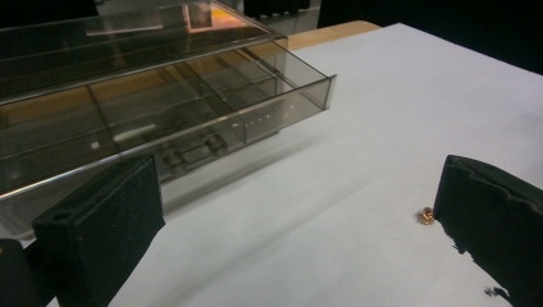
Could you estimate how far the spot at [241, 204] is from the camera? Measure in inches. about 9.4 inches
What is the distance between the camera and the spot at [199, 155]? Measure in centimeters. about 15.8 centimeters
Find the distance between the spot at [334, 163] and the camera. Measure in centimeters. about 27.8 centimeters
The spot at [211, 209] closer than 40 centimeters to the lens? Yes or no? yes
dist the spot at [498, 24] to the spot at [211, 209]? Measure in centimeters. about 94.7 centimeters
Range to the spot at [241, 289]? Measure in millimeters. about 187 millimeters
